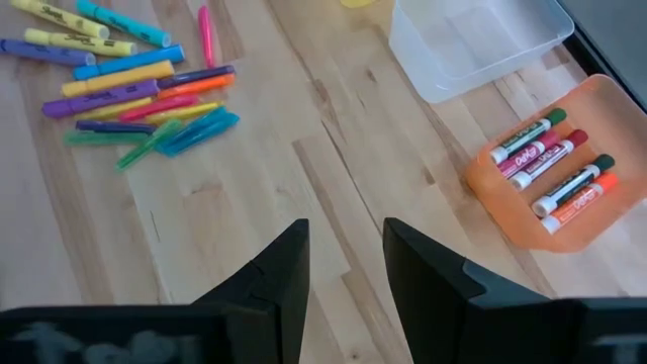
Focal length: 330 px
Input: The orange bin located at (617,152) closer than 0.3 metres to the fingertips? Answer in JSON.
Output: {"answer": false}
